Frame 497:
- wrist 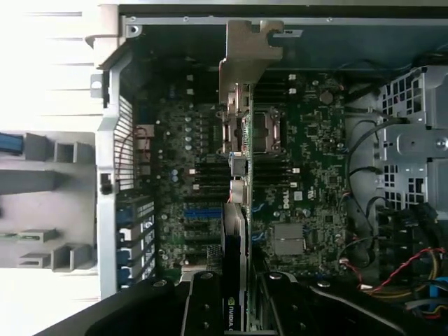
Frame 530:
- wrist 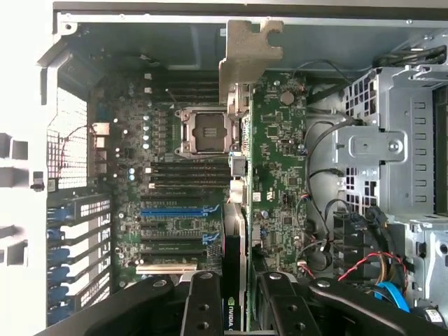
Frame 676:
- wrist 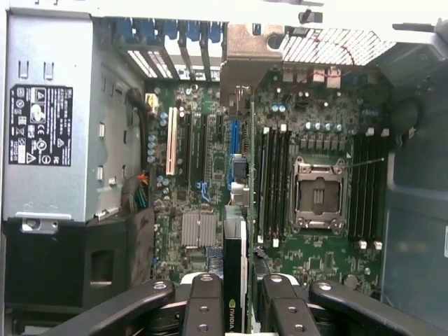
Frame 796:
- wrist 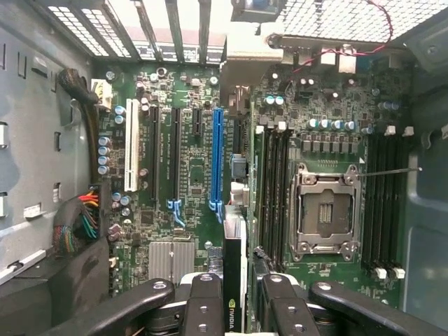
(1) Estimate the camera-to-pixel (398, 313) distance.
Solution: Roughly 8.4 centimetres from the viewpoint.
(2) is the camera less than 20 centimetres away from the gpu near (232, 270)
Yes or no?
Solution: yes
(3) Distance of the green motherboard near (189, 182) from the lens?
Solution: Its depth is about 27.5 centimetres.
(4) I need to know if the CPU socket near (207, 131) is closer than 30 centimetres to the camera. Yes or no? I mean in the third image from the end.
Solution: no
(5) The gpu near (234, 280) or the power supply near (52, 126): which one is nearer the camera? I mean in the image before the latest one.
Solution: I'd say the gpu.
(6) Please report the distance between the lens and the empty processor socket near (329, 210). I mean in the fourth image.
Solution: Approximately 28.8 centimetres.
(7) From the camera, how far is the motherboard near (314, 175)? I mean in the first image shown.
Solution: 41.1 centimetres.
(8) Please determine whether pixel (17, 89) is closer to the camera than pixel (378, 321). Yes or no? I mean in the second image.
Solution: no
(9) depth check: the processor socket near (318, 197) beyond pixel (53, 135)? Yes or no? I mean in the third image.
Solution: yes
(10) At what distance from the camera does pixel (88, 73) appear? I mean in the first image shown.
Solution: Roughly 42.2 centimetres.
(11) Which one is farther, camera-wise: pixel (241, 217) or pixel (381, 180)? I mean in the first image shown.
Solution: The farther one is pixel (381, 180).
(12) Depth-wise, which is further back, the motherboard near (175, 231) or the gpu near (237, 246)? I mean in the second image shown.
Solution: The motherboard is further away.
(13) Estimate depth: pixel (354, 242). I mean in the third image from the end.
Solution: It's 33.4 centimetres away.
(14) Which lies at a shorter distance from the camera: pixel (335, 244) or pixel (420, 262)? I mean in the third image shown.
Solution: Pixel (420, 262) is nearer the lens.
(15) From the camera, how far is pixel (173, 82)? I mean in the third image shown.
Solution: Close to 36.4 centimetres.
